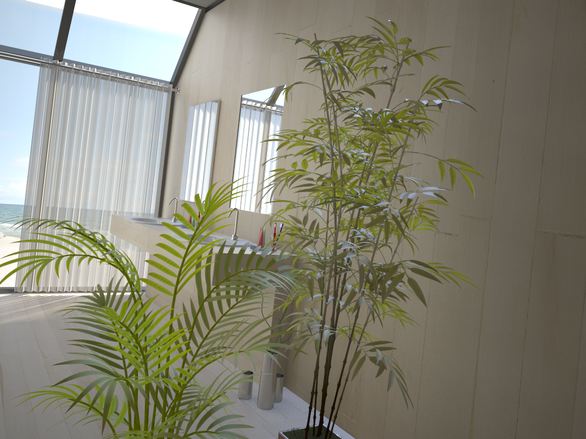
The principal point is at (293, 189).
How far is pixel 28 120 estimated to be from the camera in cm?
1354

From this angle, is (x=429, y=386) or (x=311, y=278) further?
(x=429, y=386)

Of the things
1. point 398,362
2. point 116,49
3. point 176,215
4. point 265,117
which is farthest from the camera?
point 116,49

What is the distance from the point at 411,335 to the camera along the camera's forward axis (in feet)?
7.19

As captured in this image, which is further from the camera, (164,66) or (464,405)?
(164,66)

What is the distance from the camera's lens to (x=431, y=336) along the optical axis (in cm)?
210

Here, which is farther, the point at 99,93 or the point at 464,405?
the point at 99,93

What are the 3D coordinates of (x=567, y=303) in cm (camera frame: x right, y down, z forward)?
(89, 37, 164)

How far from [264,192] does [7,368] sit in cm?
180

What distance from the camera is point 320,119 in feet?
6.01

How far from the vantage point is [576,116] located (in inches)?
66.1

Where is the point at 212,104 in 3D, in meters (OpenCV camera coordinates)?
(-0.68, -0.71, 4.27)

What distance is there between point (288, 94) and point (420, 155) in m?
1.27

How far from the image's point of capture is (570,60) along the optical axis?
1.71 metres

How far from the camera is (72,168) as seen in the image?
4653mm

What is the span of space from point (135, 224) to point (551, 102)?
126 inches

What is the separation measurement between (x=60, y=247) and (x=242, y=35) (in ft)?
9.41

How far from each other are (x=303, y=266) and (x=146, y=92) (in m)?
2.90

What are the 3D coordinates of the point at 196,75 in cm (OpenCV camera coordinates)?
(-90, -106, 472)

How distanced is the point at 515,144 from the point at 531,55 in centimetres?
32

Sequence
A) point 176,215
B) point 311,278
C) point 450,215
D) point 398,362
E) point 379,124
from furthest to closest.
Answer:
point 398,362
point 450,215
point 311,278
point 379,124
point 176,215

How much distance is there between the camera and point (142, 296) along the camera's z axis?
4887mm

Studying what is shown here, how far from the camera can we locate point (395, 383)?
2.24 m
